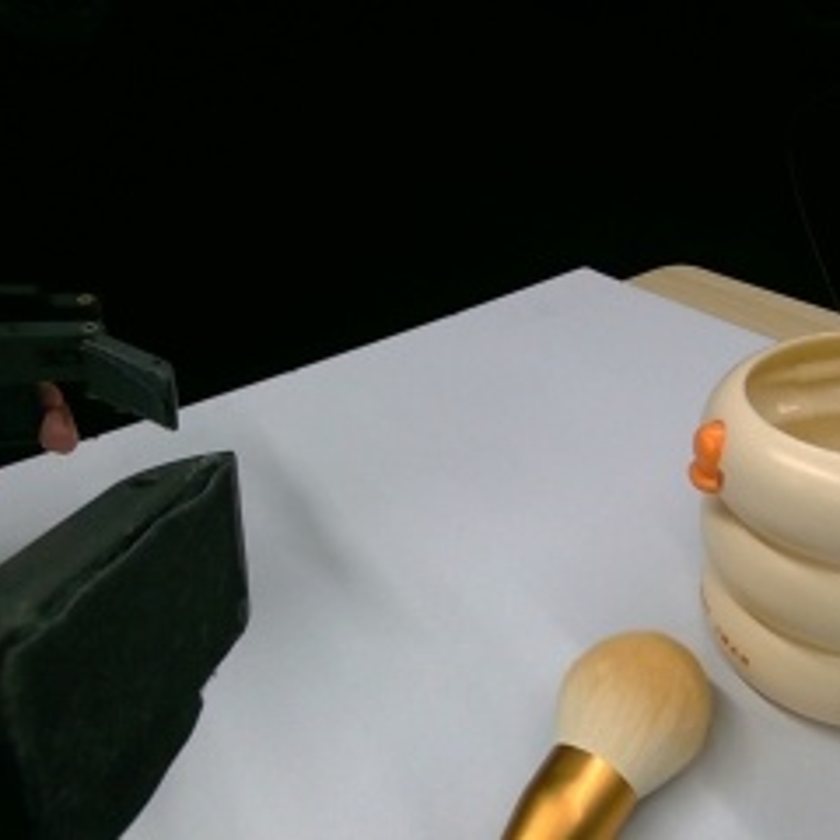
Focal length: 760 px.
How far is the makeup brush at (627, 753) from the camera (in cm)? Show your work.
True size ≈ 3.8 cm
Opposite edges: (553, 725), (677, 773)
Size in pixels = √((677 − 553)² + (773 − 725)²) = 133 px
Distance = focal length × true size ÷ size in pixels = 760 × 3.8 ÷ 133 = 21.7 cm
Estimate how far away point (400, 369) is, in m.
0.51
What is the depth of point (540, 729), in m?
0.26
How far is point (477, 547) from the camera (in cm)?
33.9
